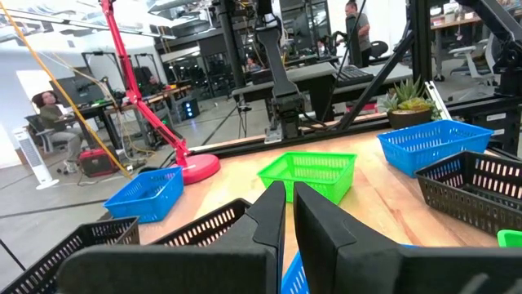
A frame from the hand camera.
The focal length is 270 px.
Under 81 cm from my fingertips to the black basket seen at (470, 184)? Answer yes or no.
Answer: yes
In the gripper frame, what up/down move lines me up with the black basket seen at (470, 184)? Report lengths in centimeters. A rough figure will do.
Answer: down 13 cm
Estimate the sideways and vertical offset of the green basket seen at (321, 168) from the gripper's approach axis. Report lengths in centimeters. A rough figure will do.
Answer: right 10 cm, then down 15 cm
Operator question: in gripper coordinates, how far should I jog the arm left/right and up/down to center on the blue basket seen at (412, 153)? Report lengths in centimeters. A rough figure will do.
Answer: right 24 cm, then down 10 cm
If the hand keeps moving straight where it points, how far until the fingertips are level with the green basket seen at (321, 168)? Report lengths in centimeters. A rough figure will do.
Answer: approx. 37 cm
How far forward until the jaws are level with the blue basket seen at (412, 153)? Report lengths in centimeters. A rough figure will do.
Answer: approx. 31 cm
